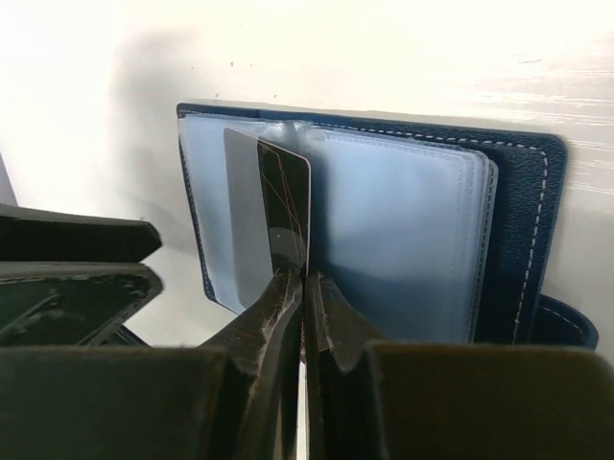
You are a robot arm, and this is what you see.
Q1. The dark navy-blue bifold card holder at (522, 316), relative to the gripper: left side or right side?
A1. right

